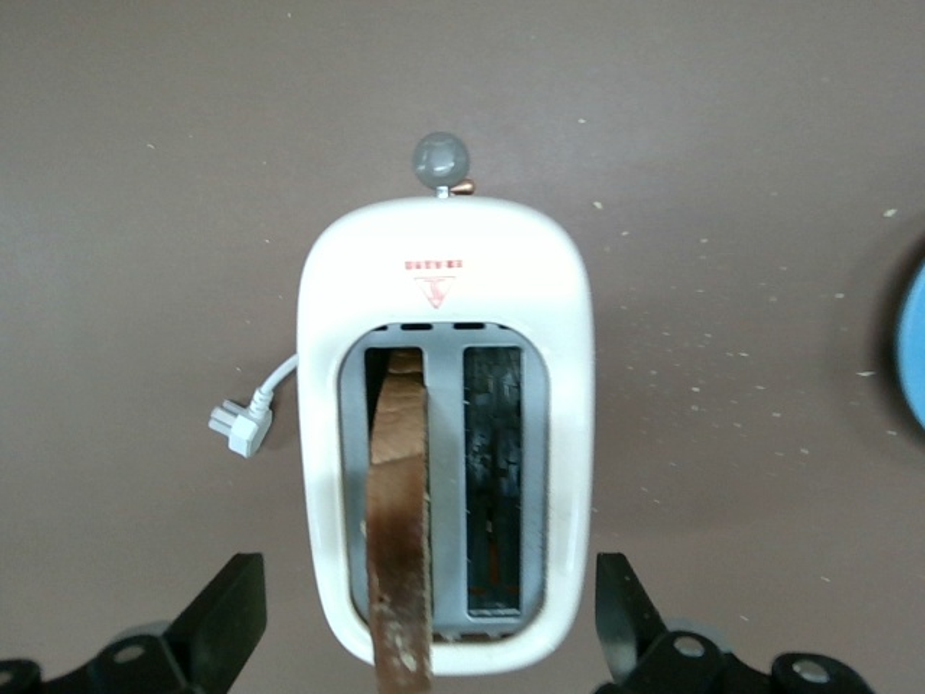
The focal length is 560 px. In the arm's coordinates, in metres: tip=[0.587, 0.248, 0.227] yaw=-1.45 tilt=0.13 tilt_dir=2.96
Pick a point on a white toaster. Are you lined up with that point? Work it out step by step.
White toaster: pixel (448, 260)
Spot straight below the gripper: (436, 537)
Gap right in the picture ≈ 0.002 m
Gap up in the picture ≈ 0.084 m
Picture right, in the arm's axes = (cos(yaw), sin(yaw)) = (cos(-1.45), sin(-1.45)) = (0.121, -0.993)
Picture up, in the arm's axes = (-sin(yaw), cos(yaw)) = (0.993, 0.121)
Move = gap right × picture right + gap up × picture up = 0.002 × (0.121, -0.993) + 0.084 × (0.993, 0.121) = (0.084, 0.008) m
Target = tip + move = (0.587, 0.248) + (0.084, 0.008) = (0.671, 0.256) m
Distance to move = √(0.084² + 0.008²) = 0.084 m
Lined up (within 0.02 m)? 0.084 ≥ 0.02, so no
